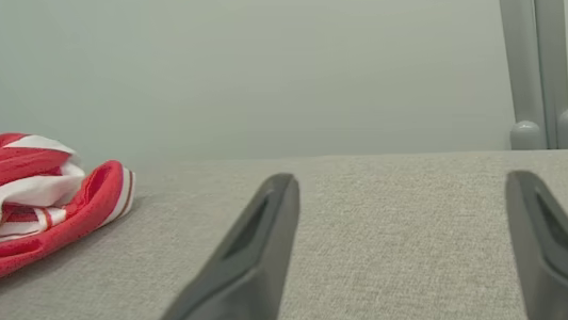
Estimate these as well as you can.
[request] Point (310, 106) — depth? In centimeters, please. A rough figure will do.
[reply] approximately 71 centimeters
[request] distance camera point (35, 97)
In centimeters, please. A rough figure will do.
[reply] approximately 95 centimeters
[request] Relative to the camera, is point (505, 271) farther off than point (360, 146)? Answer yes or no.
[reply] no
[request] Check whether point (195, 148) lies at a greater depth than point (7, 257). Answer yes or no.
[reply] yes
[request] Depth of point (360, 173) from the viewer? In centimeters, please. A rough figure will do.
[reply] approximately 36 centimeters
